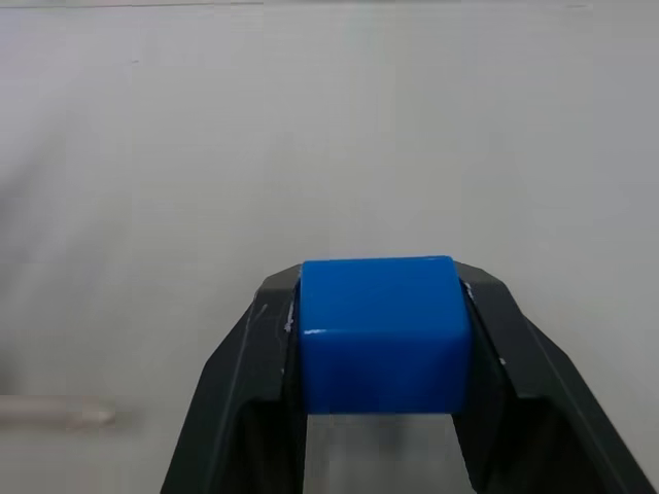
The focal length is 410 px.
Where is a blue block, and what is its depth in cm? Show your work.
Pixel: (385, 331)
Endpoints: (301, 334), (470, 334)
Size in pixels = 470 - 301 = 169 px
Real size ≈ 2.8 cm
Depth = focal length · real size / size in pixels = 410 · 2.8 / 169 = 6.8 cm
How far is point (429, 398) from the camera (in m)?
0.071
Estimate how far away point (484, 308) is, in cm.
6.6
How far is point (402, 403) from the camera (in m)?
0.071
